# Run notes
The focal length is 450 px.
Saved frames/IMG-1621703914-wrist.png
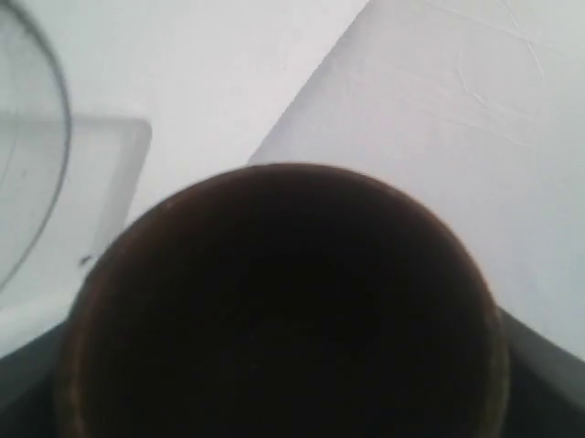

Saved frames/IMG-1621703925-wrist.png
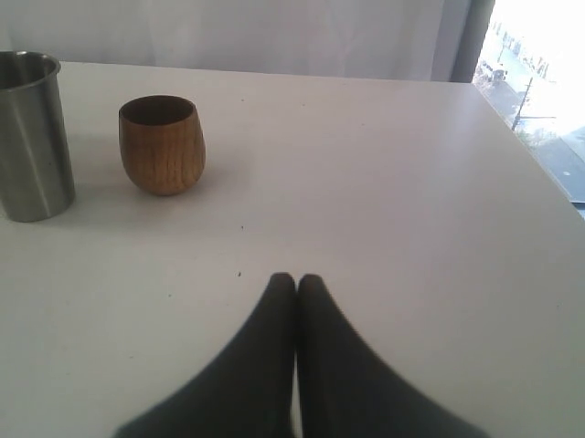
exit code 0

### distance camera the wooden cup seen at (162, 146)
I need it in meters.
Close to 0.419 m.

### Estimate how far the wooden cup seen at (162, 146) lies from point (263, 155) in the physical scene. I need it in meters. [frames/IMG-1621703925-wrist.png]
roughly 0.143 m

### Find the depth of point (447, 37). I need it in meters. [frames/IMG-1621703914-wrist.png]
0.916 m.

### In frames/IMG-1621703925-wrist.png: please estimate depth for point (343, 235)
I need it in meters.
Depth: 0.418 m.

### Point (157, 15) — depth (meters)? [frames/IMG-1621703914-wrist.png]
The depth is 0.346 m.

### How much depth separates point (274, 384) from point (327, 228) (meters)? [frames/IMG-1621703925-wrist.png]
Estimated 0.356 m.

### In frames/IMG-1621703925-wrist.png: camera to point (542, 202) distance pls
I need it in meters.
The camera is 0.483 m from point (542, 202).

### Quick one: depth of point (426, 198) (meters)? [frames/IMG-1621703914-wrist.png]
Its depth is about 0.754 m.

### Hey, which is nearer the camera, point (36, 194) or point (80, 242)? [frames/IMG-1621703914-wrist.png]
The closer one is point (36, 194).

